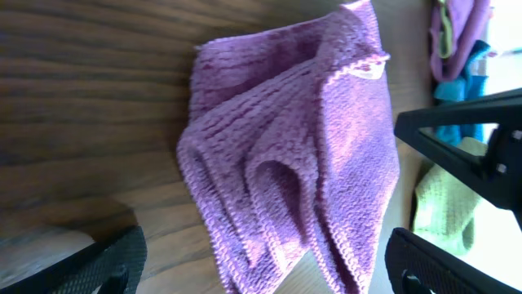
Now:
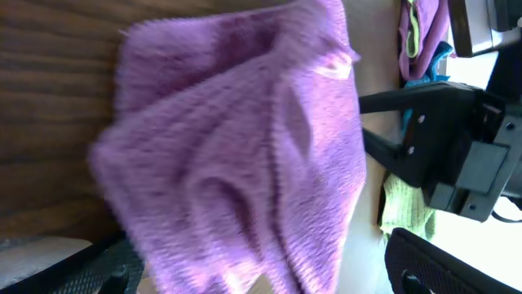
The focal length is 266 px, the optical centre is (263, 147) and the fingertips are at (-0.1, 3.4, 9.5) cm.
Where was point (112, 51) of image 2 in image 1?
[188, 63]
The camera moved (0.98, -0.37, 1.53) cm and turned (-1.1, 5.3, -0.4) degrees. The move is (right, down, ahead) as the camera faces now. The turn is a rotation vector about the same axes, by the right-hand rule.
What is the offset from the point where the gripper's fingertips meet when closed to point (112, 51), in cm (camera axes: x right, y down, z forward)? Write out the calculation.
Match in image 1: (188, 63)
Lens distortion: small
Without the rotation = (188, 63) rotated by (1.1, -5.3, 0.4) degrees = (161, 54)
Shift in x = 161 - 112 = 49 px
Pixels from centre = 161 - 263 = -102 px
Depth = (focal length × move right - pixels from centre × move ahead) / shift = (266 × 0.98 - (-102) × 1.53) / 49 = (260.68 - (-156.06)) / 49 = 416.74 / 49 = 8.5 cm
Right of the camera = (x - centre x) × depth / focal length = (112 - 263) × 8.5 / 266 = -4.8 cm
Down from the camera = (y - centre y) × depth / focal length = (51 - 147) × 8.5 / 266 = -3.1 cm
Offset = (right, down, depth) - fingertips = (-4.8, -3.1, 8.5) - (-0.1, 3.4, 9.5) = (-4.7, -6.5, -1.0) cm
If I closed now, would that point be between the fingertips? no
